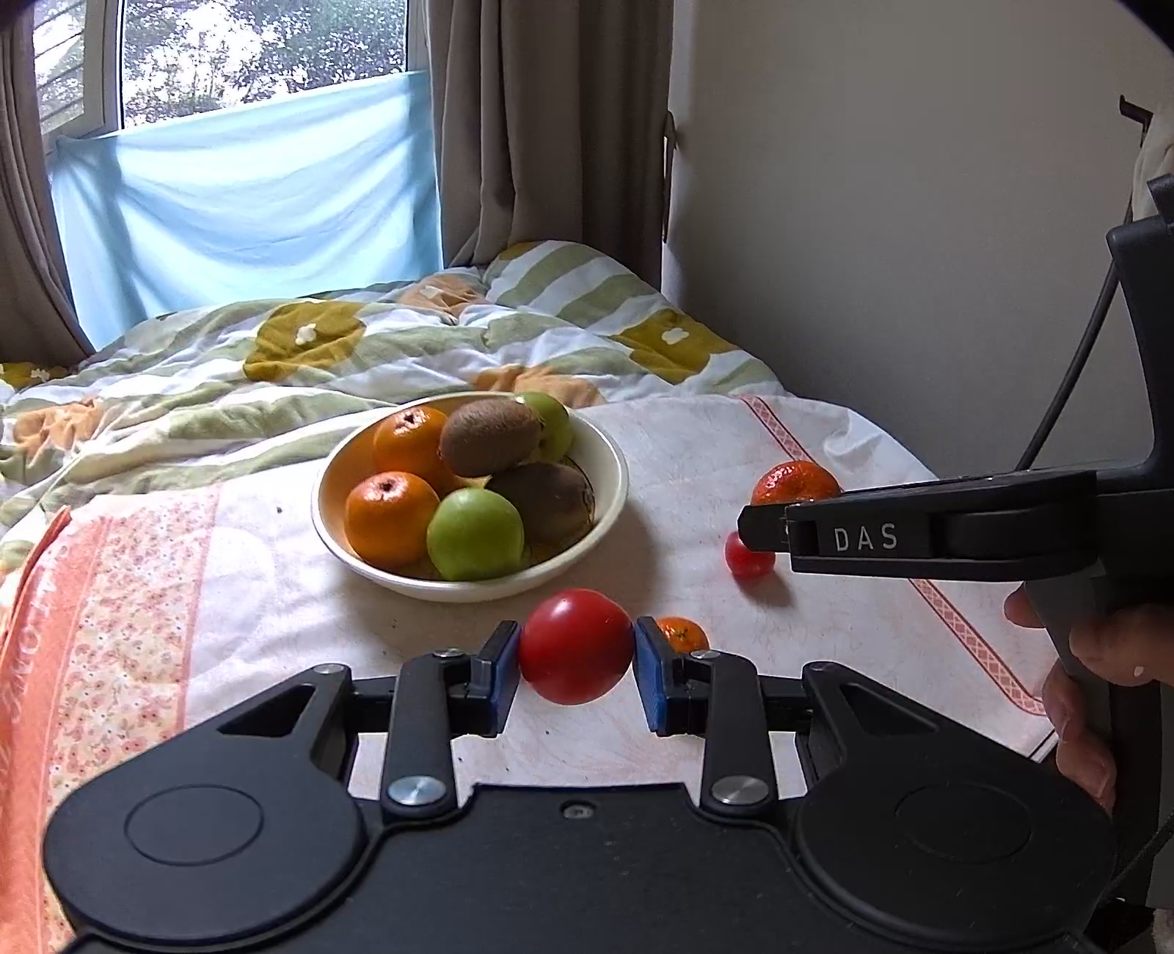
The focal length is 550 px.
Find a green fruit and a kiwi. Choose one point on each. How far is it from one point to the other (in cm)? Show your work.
Green fruit: at (475, 531), depth ≈ 27.6 cm
Kiwi: at (486, 435), depth ≈ 31.3 cm
Offset in the image plane ≈ 5.4 cm
Depth offset = 31.3 - 27.6 = 3.7 cm
Distance = √(offset in the image plane² + depth offset²) = √(5.4² + 3.7²) = 6.5 cm
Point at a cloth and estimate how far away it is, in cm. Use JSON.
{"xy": [548, 97], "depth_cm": 103.0}
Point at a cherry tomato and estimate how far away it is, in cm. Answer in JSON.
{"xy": [577, 643], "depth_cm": 13.2}
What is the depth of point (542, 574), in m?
0.278
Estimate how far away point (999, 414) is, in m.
0.657
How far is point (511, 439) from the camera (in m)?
0.317
